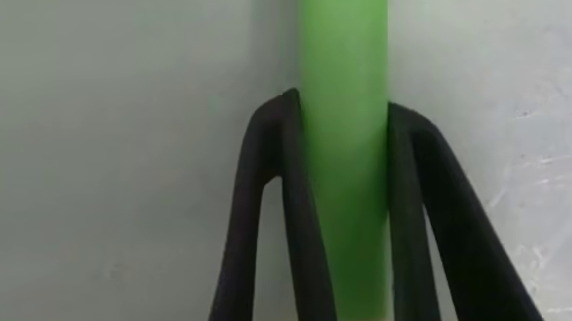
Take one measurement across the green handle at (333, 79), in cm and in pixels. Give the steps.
True size ≈ 1.4 cm
Edges: (302, 79), (386, 79)
Apparent size = 386 - 302 = 84 px
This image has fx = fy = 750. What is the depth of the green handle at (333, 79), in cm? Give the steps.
Distance = focal length * true size / apparent size = 750 * 1.4 / 84 = 12.5 cm
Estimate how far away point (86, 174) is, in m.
0.137
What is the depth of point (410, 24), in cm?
13.4
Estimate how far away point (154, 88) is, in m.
0.136
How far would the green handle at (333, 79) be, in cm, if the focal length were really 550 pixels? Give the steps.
Distance = focal length * true size / apparent size = 550 * 1.4 / 84 = 9.2 cm
